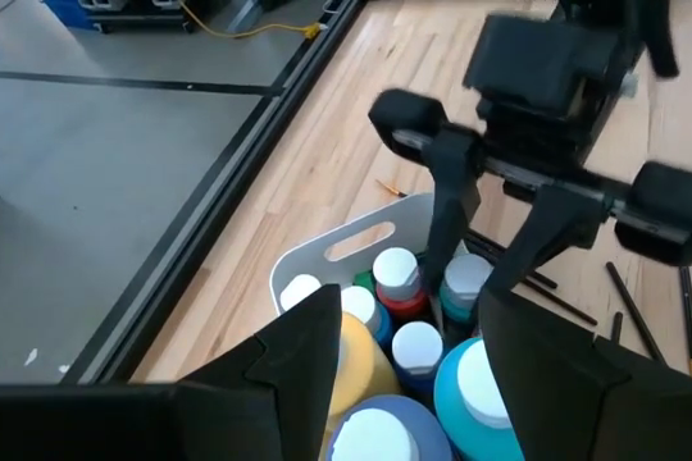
Tell me the horizontal and vertical moves to align the end effector with the small teal bottle at (472, 414). I need it in cm.

right 2.5 cm, down 5.6 cm

How far must the jaws travel forward to reach the level of the small teal bottle at (472, 414) in cm?

approximately 2.1 cm

